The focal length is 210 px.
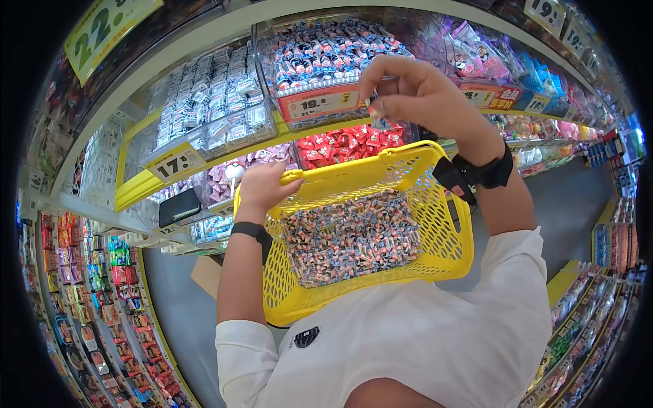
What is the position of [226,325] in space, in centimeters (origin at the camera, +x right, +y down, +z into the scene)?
(-15.5, 16.3, 23.7)

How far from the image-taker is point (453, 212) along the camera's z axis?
1.426 ft

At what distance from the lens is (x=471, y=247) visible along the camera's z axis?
14.74 inches

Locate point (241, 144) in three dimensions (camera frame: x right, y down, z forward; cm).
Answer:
(-14.7, -10.6, 29.4)

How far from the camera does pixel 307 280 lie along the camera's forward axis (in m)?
0.58

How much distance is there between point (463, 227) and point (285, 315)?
0.41 m

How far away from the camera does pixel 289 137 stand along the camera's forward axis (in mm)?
315

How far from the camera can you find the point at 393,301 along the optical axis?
10.02 inches

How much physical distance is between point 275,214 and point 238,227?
19.6cm

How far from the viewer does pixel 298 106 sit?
23.7 cm

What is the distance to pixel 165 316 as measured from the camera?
1.40 m

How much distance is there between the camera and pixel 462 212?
396 mm

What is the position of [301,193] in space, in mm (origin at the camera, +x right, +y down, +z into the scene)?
(-80, -44, 504)

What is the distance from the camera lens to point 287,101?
219 millimetres
